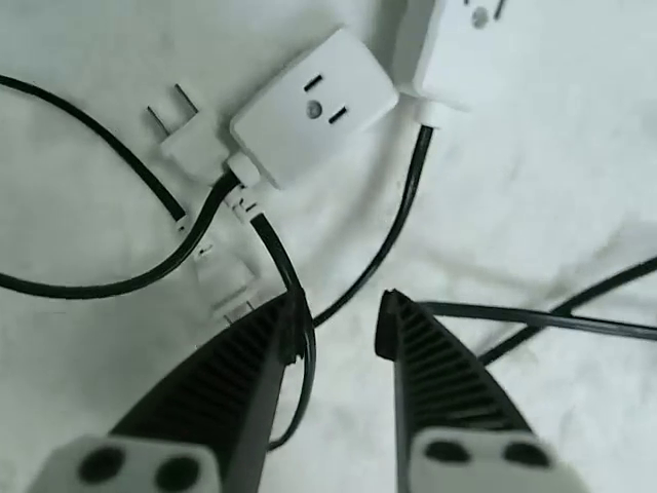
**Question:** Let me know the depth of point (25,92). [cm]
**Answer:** 17.0

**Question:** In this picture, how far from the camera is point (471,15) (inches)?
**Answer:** 5.7

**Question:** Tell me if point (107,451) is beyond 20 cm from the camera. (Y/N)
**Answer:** N.

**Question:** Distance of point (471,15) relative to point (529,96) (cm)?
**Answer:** 3.4

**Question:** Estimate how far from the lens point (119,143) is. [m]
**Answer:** 0.170

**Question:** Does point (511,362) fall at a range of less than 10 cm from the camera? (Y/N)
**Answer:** N.

